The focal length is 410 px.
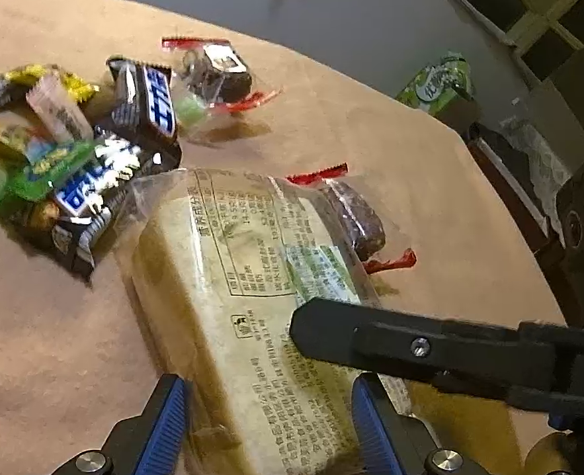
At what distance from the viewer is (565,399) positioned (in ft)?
0.228

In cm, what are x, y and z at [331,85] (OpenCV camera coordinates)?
(3.9, -15.0, 37.8)

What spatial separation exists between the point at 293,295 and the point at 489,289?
246mm

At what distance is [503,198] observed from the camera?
0.894m

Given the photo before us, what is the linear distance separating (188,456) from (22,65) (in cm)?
21.7

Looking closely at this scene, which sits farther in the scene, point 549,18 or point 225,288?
point 549,18

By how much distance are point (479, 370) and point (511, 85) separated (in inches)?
49.25

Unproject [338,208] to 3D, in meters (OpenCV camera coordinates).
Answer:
(0.024, -0.015, 0.205)

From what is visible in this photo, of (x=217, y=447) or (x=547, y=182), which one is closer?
(x=217, y=447)

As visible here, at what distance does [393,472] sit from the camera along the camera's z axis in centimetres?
7.2

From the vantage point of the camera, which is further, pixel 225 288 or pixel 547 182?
pixel 547 182

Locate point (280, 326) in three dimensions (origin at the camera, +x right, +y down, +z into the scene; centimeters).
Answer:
(-0.4, 2.8, 12.5)

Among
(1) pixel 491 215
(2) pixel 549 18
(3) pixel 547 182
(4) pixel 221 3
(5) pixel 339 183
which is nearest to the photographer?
(5) pixel 339 183

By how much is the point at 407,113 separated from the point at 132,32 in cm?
33.4

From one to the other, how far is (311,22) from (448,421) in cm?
78.9

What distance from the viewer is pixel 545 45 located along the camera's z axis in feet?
5.757

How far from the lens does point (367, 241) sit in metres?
0.201

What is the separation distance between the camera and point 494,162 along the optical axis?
0.941 metres

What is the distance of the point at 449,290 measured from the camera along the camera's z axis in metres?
0.274

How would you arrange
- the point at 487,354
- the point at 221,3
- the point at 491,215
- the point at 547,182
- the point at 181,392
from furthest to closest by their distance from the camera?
1. the point at 547,182
2. the point at 221,3
3. the point at 491,215
4. the point at 181,392
5. the point at 487,354

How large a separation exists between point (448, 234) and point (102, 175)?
10.82 inches

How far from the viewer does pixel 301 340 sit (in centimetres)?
11.6

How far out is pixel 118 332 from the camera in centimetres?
13.1
